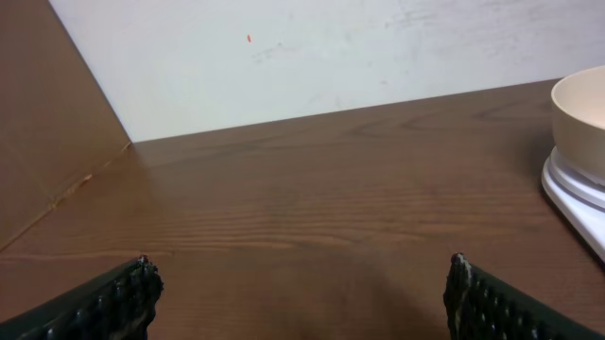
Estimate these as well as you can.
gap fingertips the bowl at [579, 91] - 0.365 meters
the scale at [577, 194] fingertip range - 0.297 meters
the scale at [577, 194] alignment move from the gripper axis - 0.240 meters right, then 0.064 meters down
